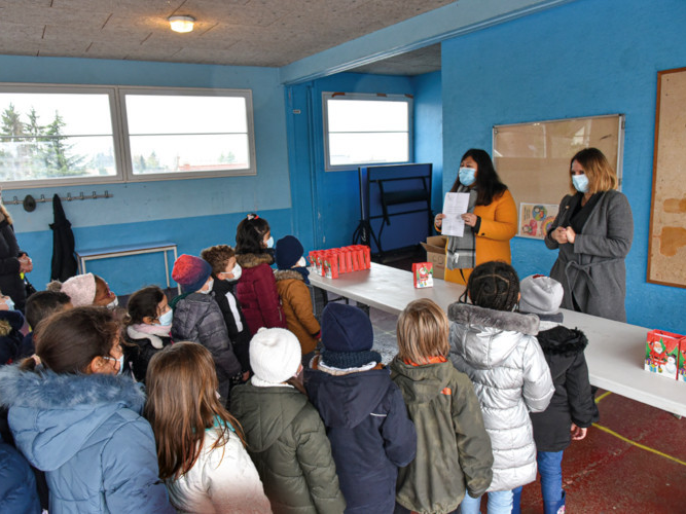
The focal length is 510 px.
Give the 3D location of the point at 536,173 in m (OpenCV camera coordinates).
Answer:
(1.61, -0.70, 4.28)

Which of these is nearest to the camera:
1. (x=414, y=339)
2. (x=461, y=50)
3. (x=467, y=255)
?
(x=414, y=339)

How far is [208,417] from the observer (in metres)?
1.39

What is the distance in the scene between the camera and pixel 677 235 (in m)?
3.41

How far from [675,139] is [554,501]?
8.40 feet

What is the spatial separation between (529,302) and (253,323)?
4.72 feet

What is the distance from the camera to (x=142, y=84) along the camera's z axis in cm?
607

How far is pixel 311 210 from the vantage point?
755 centimetres

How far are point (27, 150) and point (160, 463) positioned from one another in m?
5.51

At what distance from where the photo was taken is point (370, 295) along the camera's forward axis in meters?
3.07

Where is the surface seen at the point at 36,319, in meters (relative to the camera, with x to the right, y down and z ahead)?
(-1.33, 0.27, 2.16)

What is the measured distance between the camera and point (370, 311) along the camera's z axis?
5395 mm

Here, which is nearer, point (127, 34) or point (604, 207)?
point (604, 207)

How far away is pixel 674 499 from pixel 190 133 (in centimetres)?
612

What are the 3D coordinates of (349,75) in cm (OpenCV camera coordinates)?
(9, -282, 790)

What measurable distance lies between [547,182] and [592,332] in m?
2.24

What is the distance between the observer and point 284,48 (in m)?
5.73

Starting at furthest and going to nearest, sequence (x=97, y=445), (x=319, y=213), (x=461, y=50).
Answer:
1. (x=319, y=213)
2. (x=461, y=50)
3. (x=97, y=445)

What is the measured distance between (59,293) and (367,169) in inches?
221

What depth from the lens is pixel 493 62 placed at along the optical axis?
4.43m

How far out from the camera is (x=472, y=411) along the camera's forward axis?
166 centimetres

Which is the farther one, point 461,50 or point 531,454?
point 461,50

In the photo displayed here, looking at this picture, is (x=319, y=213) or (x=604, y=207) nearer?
(x=604, y=207)
